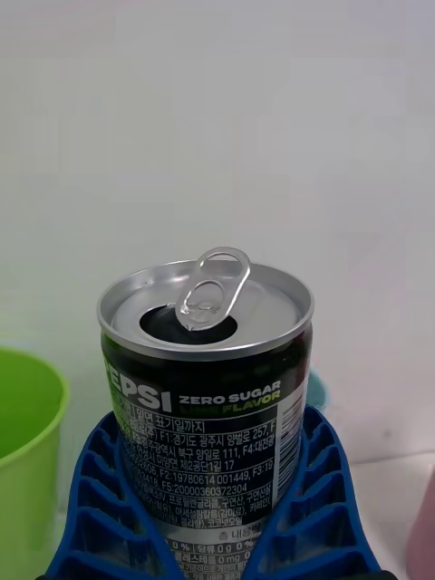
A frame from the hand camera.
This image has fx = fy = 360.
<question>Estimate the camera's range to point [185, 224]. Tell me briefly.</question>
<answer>Roughly 35.9 cm from the viewpoint.</answer>
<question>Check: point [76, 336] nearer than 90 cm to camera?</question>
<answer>Yes.</answer>
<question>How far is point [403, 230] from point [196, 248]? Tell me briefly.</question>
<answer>About 27.1 cm.</answer>
